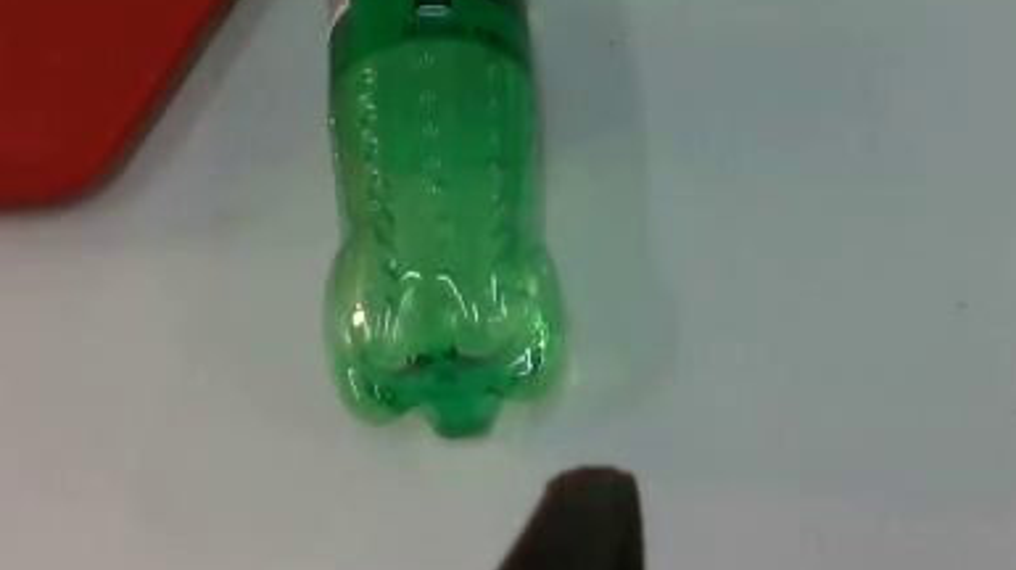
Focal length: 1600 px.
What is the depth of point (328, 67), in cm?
52.2
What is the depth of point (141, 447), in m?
0.44
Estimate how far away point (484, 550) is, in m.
0.41
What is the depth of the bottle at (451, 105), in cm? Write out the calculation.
Actual size ~ 5.7 cm
Edges: (331, 105), (537, 105)
Size in pixels = 537 - 331 = 206 px
Distance from the camera = focal length * actual size / size in pixels = 1600 * 5.7 / 206 = 44.3 cm
